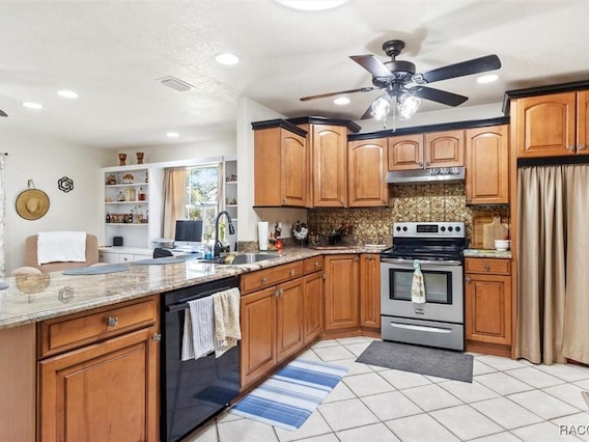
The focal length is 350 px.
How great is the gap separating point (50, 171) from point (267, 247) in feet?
13.5

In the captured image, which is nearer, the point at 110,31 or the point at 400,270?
the point at 110,31

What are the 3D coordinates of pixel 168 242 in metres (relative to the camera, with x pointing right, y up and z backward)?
(-2.02, -0.34, -5.64)

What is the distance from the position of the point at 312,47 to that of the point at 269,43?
306 millimetres

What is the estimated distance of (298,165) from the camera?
373 centimetres

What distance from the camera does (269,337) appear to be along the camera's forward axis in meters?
2.69

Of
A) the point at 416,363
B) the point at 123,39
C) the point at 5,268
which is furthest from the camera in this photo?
the point at 5,268

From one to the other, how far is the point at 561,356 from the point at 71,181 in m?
6.86

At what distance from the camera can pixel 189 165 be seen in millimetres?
5465

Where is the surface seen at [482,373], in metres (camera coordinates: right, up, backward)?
(1.55, -1.25, -2.81)

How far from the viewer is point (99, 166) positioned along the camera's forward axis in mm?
6301

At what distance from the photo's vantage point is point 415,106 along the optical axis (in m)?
2.38

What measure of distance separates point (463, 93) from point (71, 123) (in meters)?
4.77

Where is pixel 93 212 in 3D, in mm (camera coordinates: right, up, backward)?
(-3528, 156, -6220)

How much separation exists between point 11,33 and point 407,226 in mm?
3738

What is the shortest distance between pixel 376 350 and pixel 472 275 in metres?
1.15

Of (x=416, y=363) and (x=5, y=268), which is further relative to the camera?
(x=5, y=268)

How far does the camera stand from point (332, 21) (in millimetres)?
2104

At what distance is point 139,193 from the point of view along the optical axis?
6.18 m

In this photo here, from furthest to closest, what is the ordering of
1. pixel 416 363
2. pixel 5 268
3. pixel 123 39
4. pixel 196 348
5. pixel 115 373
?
pixel 5 268
pixel 416 363
pixel 123 39
pixel 196 348
pixel 115 373

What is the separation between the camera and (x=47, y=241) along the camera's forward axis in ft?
16.7

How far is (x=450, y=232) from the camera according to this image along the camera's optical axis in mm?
3738

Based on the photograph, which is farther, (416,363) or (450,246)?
(450,246)
